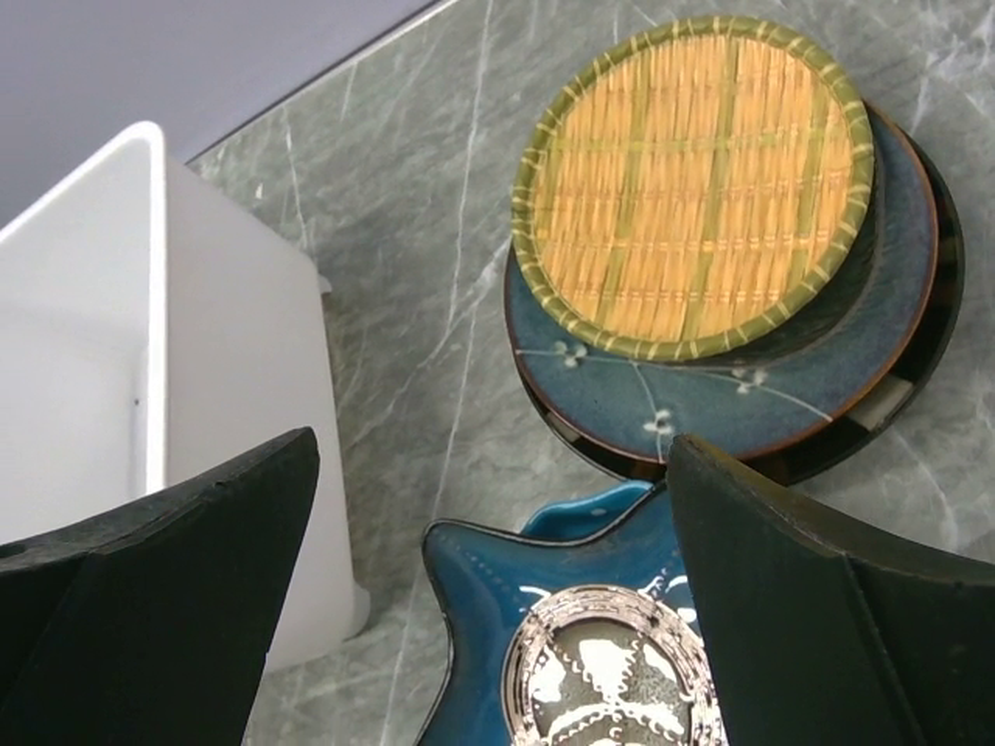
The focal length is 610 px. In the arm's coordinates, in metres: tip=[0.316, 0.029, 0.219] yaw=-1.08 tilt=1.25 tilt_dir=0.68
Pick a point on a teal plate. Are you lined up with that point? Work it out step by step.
Teal plate: at (754, 407)
Where the gripper would land if lowered vertically: (650, 500)
Gap right in the image ≈ 0.040 m
Gap up in the image ≈ 0.045 m
Image right, in the arm's axes = (cos(yaw), sin(yaw)) = (cos(-1.08), sin(-1.08)) = (0.471, -0.882)
Image up, in the arm's axes = (-sin(yaw), cos(yaw)) = (0.882, 0.471)
Move = gap right × image right + gap up × image up = 0.040 × (0.471, -0.882) + 0.045 × (0.882, 0.471) = (0.059, -0.014) m
Target = tip + move = (0.316, 0.029) + (0.059, -0.014) = (0.375, 0.015) m
Length of the move = √(0.059² + (-0.014)²) = 0.061 m
Lined up (within 0.02 m)? 0.061 ≥ 0.02, so no
